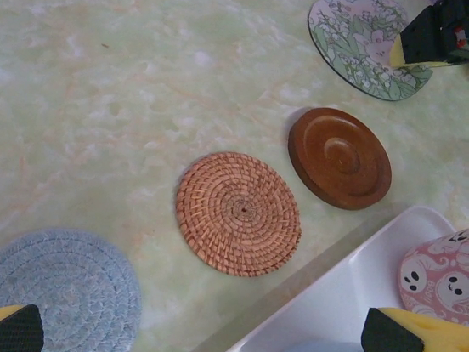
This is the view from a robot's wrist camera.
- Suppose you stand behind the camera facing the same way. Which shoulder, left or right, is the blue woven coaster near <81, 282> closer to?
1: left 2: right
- 1
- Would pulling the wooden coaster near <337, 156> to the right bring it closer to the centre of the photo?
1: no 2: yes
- 1
